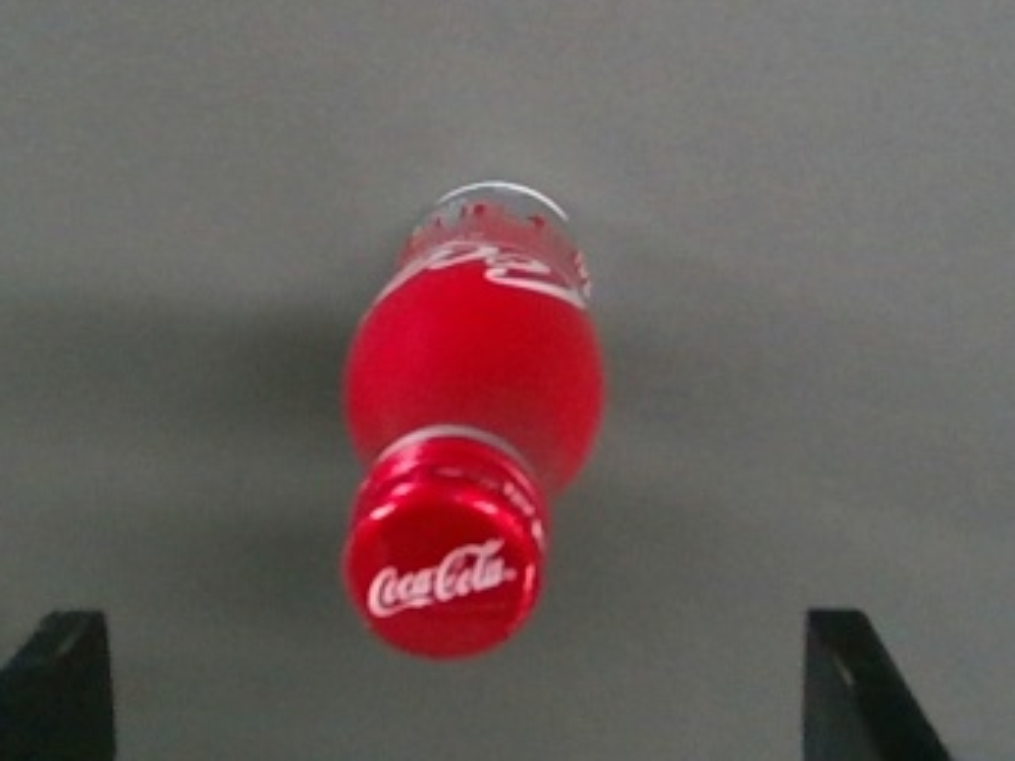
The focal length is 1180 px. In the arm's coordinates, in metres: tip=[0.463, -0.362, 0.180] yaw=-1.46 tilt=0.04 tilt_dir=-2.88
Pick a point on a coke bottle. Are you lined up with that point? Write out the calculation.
Coke bottle: pixel (469, 417)
Where the gripper would land: (444, 632)
Gap right in the picture ≈ 0.003 m
Gap up in the picture ≈ 0.021 m
Picture right, in the arm's axes = (cos(yaw), sin(yaw)) = (cos(-1.46), sin(-1.46)) = (0.111, -0.994)
Picture up, in the arm's axes = (-sin(yaw), cos(yaw)) = (0.994, 0.111)
Move = gap right × picture right + gap up × picture up = 0.003 × (0.111, -0.994) + 0.021 × (0.994, 0.111) = (0.021, -0.001) m
New position = tip + move = (0.463, -0.362) + (0.021, -0.001) = (0.484, -0.363) m
Length of the move = √(0.021² + (-0.001)²) = 0.021 m
Lined up (within 0.02 m)? 0.021 ≥ 0.02, so no
